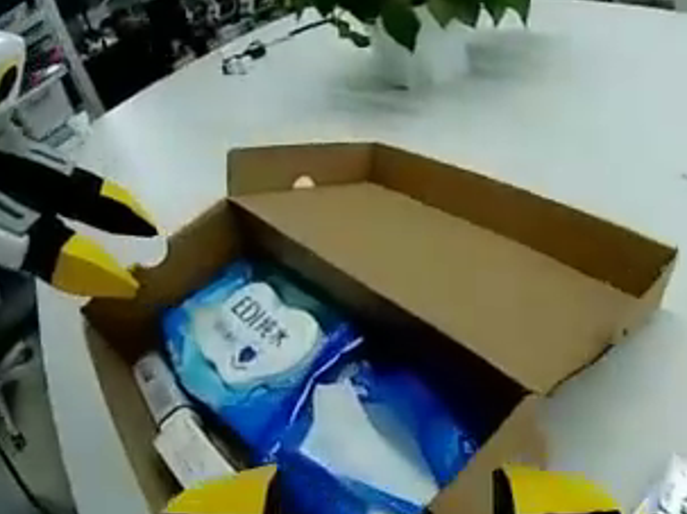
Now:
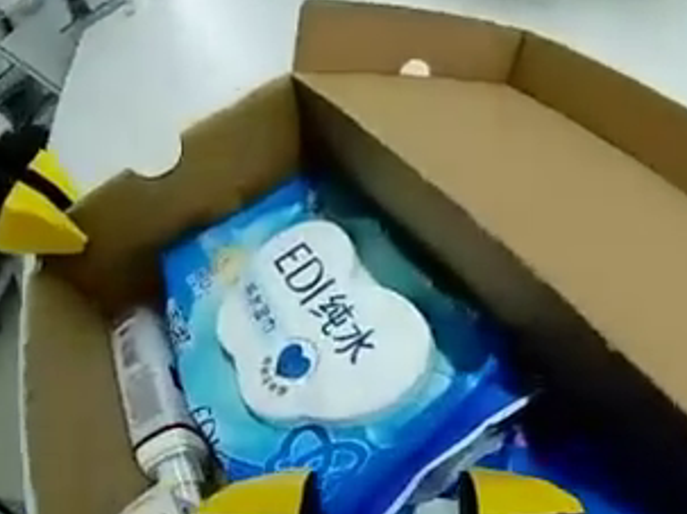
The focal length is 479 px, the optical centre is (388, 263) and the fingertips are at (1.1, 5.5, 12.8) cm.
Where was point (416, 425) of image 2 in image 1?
[310, 363]
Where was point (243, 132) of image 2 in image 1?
[204, 236]
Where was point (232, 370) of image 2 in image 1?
[213, 368]
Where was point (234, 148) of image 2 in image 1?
[199, 246]
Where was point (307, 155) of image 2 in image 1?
[243, 246]
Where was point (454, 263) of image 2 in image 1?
[330, 290]
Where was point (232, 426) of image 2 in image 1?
[216, 396]
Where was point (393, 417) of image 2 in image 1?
[301, 367]
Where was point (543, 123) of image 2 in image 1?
[390, 204]
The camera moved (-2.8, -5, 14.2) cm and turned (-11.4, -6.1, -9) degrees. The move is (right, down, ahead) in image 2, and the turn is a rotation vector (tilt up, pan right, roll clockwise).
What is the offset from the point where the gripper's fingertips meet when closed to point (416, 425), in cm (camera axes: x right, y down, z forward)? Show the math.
Match in image 1: (310, 363)
Lens distortion: small
Corrected for the turn = (310, 363) rotated by (11.4, 6.1, 9) degrees = (356, 257)
Shift in y = 257 − 425 = -168 px
Pixels from centre = 257 − 263 = -6 px
Depth = (focal length × move down − pixels from centre × move ahead) ÷ shift = (479 × (-5) − (-6) × 14.2) ÷ (-168) = (-2395 − (-85.2)) ÷ (-168) = -2309.8 ÷ (-168) = 13.7 cm
Right of the camera ≈ 0.9 cm
Down from the camera ≈ 4.9 cm
Offset = (right, down, depth) − fingertips = (0.9, 4.9, 13.7) − (1.1, 5.5, 12.8) = (-0.2, -0.6, 0.9) cm
Between the fingers? maybe
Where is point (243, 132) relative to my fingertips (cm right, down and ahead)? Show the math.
Match in image 1: (204, 236)
Lens distortion: too large to triangulate
Depth by eye ≈ 21.4 cm
Right of the camera ≈ -6.8 cm
Down from the camera ≈ -6.2 cm
Offset = (right, down, depth) − fingertips = (-6.8, -6.2, 21.4) − (1.1, 5.5, 12.8) = (-7.9, -11.7, 8.6) cm
Between the fingers? no
